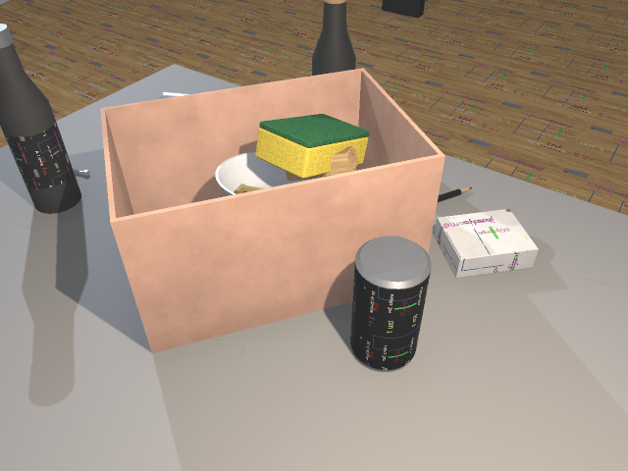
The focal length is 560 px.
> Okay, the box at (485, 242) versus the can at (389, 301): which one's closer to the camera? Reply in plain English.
Out of the box at (485, 242) and the can at (389, 301), closest to the camera is the can.
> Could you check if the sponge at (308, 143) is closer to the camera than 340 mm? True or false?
False
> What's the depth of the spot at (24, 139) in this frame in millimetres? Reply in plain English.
The distance from the camera to the spot at (24, 139) is 654 mm.
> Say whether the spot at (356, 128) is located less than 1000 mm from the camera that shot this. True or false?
True
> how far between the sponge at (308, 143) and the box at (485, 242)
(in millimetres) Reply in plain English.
A straight line from the sponge at (308, 143) to the box at (485, 242) would be 242 mm long.
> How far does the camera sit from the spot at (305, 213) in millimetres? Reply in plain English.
From the viewpoint of this photo, the spot at (305, 213) is 506 mm away.
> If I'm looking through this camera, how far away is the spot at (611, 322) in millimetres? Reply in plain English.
The camera's distance to the spot at (611, 322) comes out to 584 mm.
